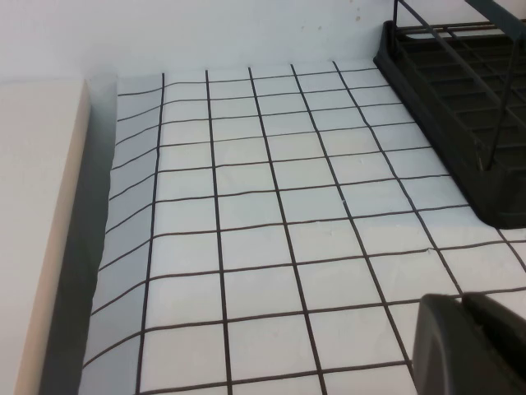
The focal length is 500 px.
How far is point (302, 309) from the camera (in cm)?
30.7
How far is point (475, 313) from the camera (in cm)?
10.1
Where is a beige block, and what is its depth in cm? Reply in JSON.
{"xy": [33, 231], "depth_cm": 36.2}
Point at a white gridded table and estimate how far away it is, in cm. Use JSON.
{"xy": [247, 214], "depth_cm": 37.3}
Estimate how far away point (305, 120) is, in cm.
47.3
